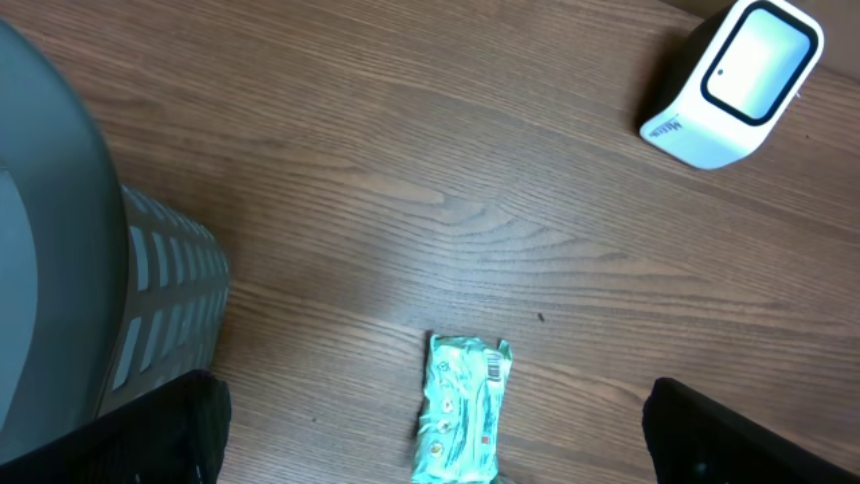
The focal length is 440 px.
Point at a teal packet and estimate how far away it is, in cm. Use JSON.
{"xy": [466, 365], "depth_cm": 37.1}
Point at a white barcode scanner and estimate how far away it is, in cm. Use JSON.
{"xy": [750, 53], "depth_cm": 35.7}
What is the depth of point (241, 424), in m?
0.36
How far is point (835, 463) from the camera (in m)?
0.45
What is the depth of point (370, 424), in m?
0.38
